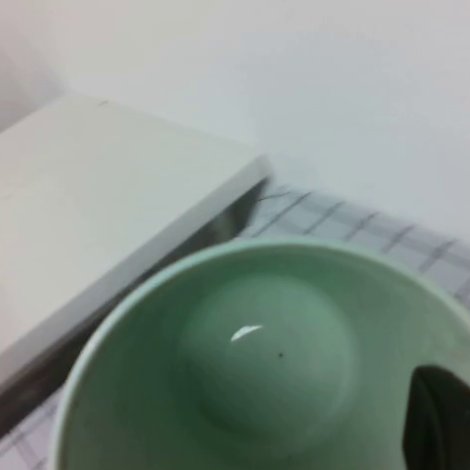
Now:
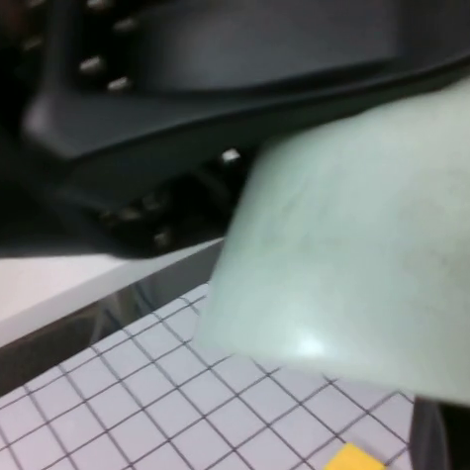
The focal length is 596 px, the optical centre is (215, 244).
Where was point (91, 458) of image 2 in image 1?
out of view
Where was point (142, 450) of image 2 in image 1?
out of view
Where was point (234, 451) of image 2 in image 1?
out of view
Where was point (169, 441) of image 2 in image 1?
out of view
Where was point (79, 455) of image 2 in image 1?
out of view
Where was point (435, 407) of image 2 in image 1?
on the gripper
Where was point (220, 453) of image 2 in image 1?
out of view
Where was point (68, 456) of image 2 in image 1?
out of view
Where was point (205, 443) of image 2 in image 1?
out of view
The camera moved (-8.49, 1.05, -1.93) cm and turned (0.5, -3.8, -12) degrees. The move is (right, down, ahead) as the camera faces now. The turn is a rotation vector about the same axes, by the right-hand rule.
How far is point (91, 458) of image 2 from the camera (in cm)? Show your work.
Match in image 1: out of view, so can't triangulate
Estimated depth: about 53.9 cm
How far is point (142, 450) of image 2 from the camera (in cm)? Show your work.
Match in image 1: out of view, so can't triangulate
Estimated depth: about 54.0 cm
